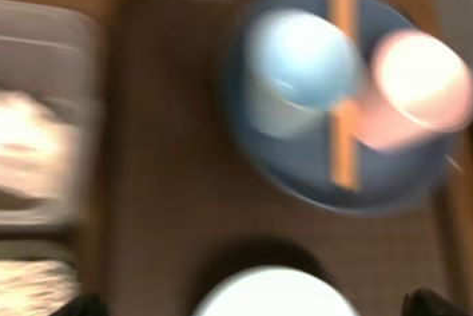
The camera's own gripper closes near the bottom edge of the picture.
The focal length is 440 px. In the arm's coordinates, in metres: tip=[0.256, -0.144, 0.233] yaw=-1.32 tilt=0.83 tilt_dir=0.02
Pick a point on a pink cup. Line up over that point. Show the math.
Pink cup: pixel (420, 99)
Going straight down, the gripper lands at: (168, 313)
Offset right in the picture ≈ 0.179 m
Offset up in the picture ≈ 0.163 m
Picture right, in the arm's axes = (cos(yaw), sin(yaw)) = (cos(-1.32), sin(-1.32)) = (0.248, -0.969)
Picture up, in the arm's axes = (-sin(yaw), cos(yaw)) = (0.969, 0.248)
Move = offset right × picture right + offset up × picture up = 0.179 × (0.248, -0.969) + 0.163 × (0.969, 0.248) = (0.202, -0.133) m
Target = tip + move = (0.256, -0.144) + (0.202, -0.133) = (0.458, -0.277) m
Length of the move = √(0.202² + (-0.133)²) = 0.242 m
Lined up already (within 0.02 m)? 0.242 ≥ 0.02, so no
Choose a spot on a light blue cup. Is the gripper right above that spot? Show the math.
Light blue cup: pixel (305, 60)
Going straight down, the gripper lands at: (168, 313)
Offset right in the picture ≈ 0.083 m
Offset up in the picture ≈ 0.182 m
Picture right, in the arm's axes = (cos(yaw), sin(yaw)) = (cos(-1.32), sin(-1.32)) = (0.248, -0.969)
Picture up, in the arm's axes = (-sin(yaw), cos(yaw)) = (0.969, 0.248)
Move = offset right × picture right + offset up × picture up = 0.083 × (0.248, -0.969) + 0.182 × (0.969, 0.248) = (0.197, -0.035) m
Target = tip + move = (0.256, -0.144) + (0.197, -0.035) = (0.453, -0.179) m
Length of the move = √(0.197² + (-0.035)²) = 0.200 m
Lined up (within 0.02 m)? 0.200 ≥ 0.02, so no
